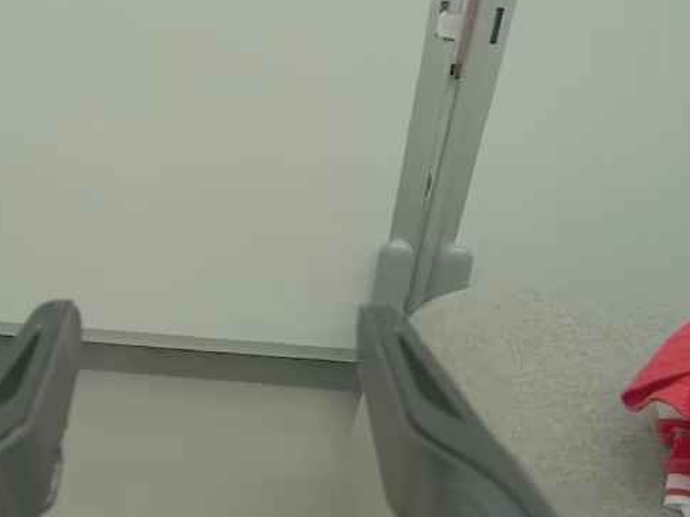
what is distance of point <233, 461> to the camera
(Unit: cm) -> Roughly 78.1 centimetres
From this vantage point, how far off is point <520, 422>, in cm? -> Roughly 39.7 centimetres
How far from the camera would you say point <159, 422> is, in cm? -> Roughly 81.6 centimetres
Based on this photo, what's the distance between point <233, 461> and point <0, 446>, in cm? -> Roughly 74.4 centimetres
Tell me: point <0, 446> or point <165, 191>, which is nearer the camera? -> Point <0, 446>
